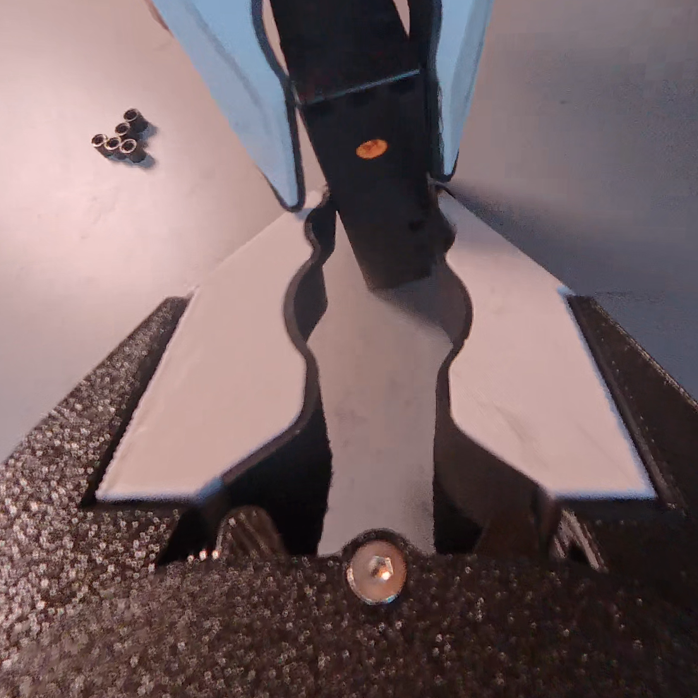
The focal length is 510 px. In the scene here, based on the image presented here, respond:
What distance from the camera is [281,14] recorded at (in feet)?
0.315

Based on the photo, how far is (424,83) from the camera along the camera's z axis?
0.092m

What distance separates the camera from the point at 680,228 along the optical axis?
169 millimetres

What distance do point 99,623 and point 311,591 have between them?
2.0 cm

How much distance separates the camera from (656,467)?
68 millimetres

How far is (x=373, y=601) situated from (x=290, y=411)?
2.9 centimetres

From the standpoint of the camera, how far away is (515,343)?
0.085m

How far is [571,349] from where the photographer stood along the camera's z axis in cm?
8.3

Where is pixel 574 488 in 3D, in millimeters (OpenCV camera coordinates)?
(29, 17, 67)

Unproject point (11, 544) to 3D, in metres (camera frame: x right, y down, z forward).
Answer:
(-0.038, 0.021, 0.067)

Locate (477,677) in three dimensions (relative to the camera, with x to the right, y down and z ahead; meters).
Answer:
(0.012, 0.028, 0.051)

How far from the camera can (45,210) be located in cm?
22.6

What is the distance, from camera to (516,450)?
2.79 inches

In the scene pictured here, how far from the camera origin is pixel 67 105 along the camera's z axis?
9.52 inches
